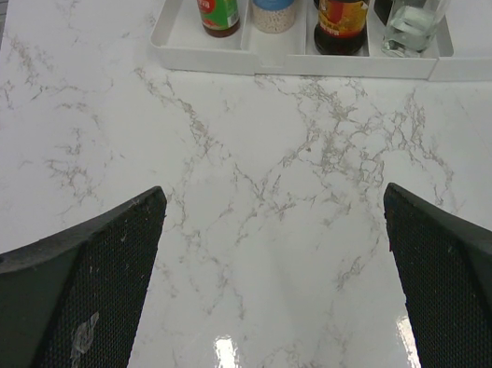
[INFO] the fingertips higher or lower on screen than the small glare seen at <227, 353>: Higher
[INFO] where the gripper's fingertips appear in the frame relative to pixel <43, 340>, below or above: Above
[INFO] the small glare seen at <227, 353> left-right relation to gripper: Left
